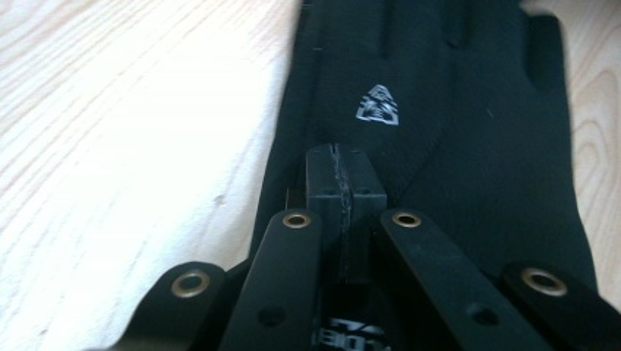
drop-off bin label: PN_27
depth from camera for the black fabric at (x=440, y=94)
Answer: 134 millimetres.
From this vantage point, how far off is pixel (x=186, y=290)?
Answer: 59 millimetres.
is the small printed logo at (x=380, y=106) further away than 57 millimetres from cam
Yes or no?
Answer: Yes.
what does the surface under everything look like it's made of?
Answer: it looks like wood, with a visible grain.
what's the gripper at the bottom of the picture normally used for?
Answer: it's normally used for grabbing and holding things.
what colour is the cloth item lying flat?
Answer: the cloth item is black.
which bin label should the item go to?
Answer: bin PN_27
